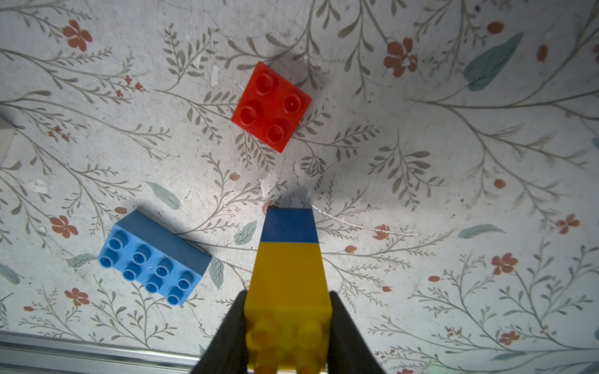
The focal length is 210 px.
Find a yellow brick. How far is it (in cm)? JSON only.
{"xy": [288, 310], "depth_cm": 7.4}
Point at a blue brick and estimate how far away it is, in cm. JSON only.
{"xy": [154, 259], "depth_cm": 13.9}
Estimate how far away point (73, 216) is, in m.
0.15
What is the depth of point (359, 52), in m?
0.12
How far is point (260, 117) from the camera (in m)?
0.11
